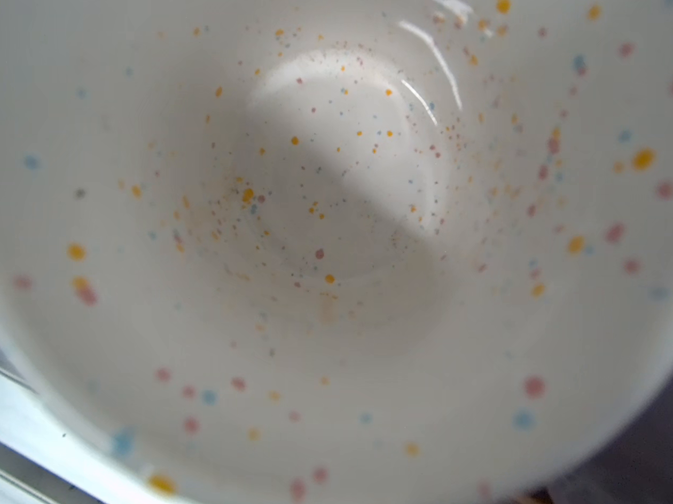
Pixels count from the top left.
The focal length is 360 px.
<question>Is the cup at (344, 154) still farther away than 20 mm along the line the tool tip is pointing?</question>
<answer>Yep.</answer>
